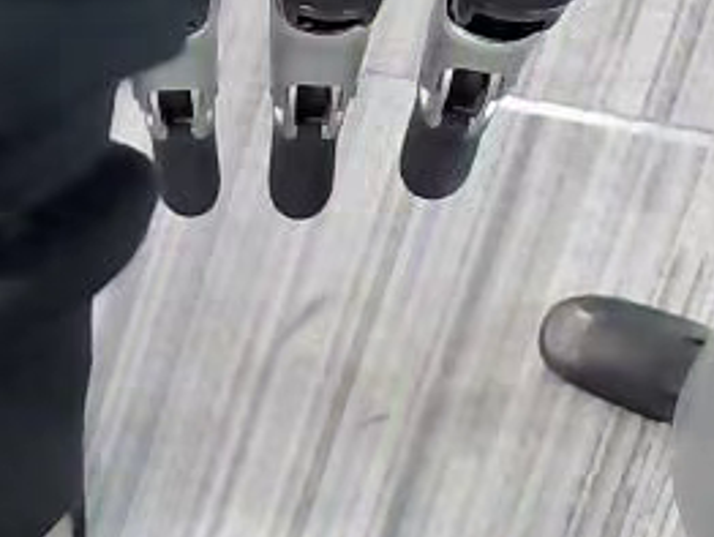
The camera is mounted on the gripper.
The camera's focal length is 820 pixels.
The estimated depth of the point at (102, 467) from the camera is 0.69 meters.
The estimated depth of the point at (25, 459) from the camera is 0.06 meters.
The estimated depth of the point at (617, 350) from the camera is 0.55 meters.
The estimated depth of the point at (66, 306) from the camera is 0.06 meters.
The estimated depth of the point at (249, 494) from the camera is 0.64 meters.
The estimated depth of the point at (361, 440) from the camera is 0.62 meters.
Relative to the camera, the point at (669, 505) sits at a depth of 0.55 meters.
